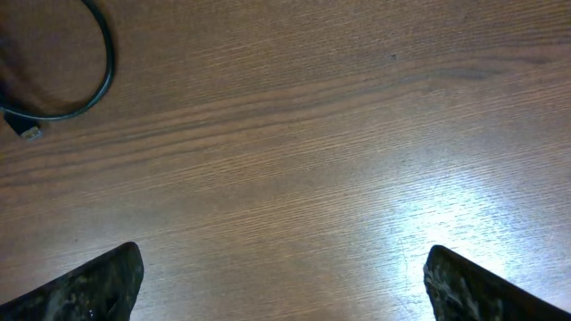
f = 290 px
- The small plug near x=24, y=126 — how far ahead of the fingertips along the approach axis? Reply in plain English.
- About 160 millimetres.
- side-to-side offset of the small plug near x=24, y=126 from fingertips
Reply in plain English.
- Maybe 221 millimetres to the left.
